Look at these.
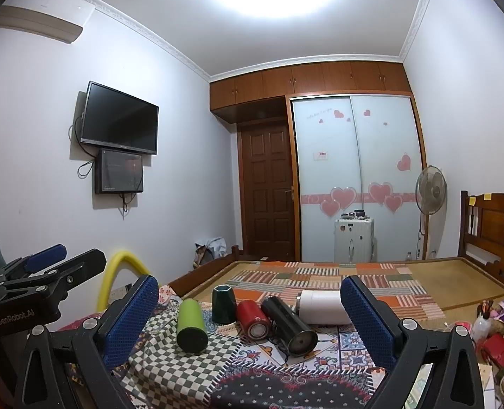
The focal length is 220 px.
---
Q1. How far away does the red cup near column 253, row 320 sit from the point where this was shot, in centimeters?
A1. The distance from the camera to the red cup near column 253, row 320 is 41.0 cm.

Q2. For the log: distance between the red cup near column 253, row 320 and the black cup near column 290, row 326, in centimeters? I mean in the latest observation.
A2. Going straight from the red cup near column 253, row 320 to the black cup near column 290, row 326 covers 8.4 cm.

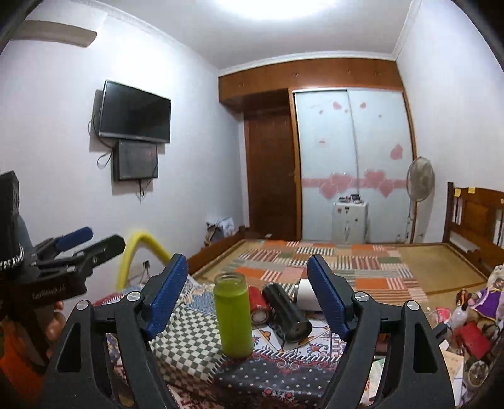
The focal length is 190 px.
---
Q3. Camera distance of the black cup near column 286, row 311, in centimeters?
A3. The black cup near column 286, row 311 sits 37.9 cm from the camera.

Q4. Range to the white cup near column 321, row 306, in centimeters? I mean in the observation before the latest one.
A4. The z-distance from the camera to the white cup near column 321, row 306 is 43.1 cm.

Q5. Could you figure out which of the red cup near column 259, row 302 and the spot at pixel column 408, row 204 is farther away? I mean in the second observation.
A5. Depth comparison of the red cup near column 259, row 302 and the spot at pixel column 408, row 204: the farther is the spot at pixel column 408, row 204.

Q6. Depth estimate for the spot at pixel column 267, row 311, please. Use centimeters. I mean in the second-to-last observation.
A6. From where the picture was taken, the spot at pixel column 267, row 311 is about 46.1 cm away.

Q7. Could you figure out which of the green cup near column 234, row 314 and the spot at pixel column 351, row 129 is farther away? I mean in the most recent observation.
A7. Of the green cup near column 234, row 314 and the spot at pixel column 351, row 129, the one farther from the camera is the spot at pixel column 351, row 129.

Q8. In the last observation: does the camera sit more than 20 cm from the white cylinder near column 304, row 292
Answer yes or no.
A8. Yes

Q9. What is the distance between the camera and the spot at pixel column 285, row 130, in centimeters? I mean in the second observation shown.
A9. The range from the camera to the spot at pixel column 285, row 130 is 279.5 cm.

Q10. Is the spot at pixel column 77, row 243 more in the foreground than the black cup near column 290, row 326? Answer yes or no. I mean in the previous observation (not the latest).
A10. No

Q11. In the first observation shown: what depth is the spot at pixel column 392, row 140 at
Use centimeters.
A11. Relative to the camera, the spot at pixel column 392, row 140 sits at a depth of 196.3 cm.

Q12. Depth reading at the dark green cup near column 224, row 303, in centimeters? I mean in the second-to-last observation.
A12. As far as I can tell, the dark green cup near column 224, row 303 is 50.0 cm from the camera.

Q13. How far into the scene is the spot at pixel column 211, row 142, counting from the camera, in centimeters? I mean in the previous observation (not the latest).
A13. Along the camera's viewing axis, the spot at pixel column 211, row 142 is 269.5 cm out.

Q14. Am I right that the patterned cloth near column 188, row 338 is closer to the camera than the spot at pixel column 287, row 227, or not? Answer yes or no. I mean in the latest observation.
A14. Yes

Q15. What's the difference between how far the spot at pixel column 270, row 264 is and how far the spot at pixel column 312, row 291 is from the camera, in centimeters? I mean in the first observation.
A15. The spot at pixel column 270, row 264 sits deeper in the scene than the spot at pixel column 312, row 291, by 110.1 cm.

